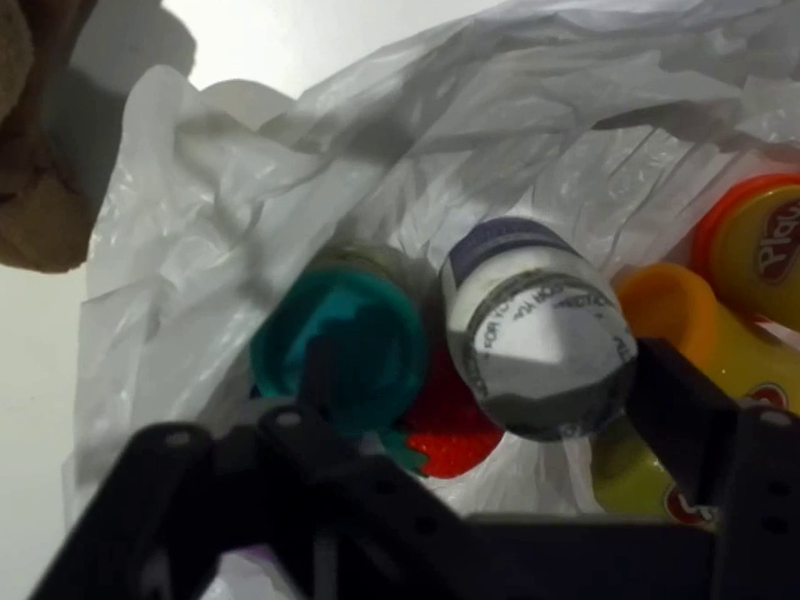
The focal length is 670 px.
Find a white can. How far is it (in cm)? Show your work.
Position in the image: (552, 346)
Endpoints: (463, 379), (602, 281)
Apparent span = sqrt((602 - 463)^2 + (379 - 281)^2) = 170 px
Real span: about 4.0 cm
Depth = focal length * real span / apparent span = 670 * 4.0 / 170 = 15.8 cm
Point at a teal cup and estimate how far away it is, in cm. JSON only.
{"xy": [361, 337], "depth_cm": 19.0}
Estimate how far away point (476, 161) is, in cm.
21.4
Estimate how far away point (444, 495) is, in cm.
25.4
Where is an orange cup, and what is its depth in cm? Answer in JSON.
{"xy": [674, 304], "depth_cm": 20.7}
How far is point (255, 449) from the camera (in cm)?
11.8
